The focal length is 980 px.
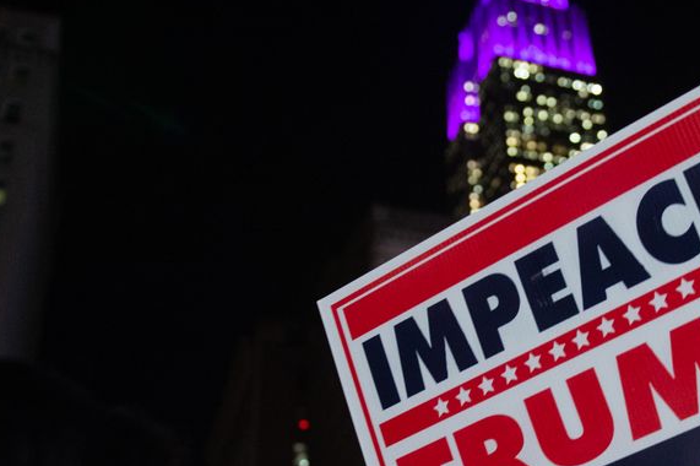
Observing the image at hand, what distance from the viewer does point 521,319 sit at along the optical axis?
3.31 meters

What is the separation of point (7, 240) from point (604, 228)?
73.2 meters

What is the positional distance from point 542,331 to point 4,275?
7194 centimetres

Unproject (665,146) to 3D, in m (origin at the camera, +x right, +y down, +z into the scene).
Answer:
(1.06, -0.30, 3.23)

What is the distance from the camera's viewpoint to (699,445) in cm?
278

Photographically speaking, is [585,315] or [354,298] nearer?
[585,315]

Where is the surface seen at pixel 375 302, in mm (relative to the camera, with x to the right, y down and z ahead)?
(100, 257, 3668)

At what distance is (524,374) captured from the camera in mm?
3224

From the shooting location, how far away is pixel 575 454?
9.75ft

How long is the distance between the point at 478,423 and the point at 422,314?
46 centimetres

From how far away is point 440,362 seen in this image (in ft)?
11.3

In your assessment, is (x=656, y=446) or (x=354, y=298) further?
(x=354, y=298)

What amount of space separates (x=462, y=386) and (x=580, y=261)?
23.4 inches

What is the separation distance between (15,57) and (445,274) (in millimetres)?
83855

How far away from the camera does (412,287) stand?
3552 millimetres

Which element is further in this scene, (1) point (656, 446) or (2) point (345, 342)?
(2) point (345, 342)

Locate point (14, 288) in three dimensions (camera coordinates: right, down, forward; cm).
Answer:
(-2287, 411, 7319)

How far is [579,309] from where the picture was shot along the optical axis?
3.20 m

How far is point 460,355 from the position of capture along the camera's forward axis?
134 inches

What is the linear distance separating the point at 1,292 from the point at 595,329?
71342mm

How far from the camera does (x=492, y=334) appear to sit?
132 inches
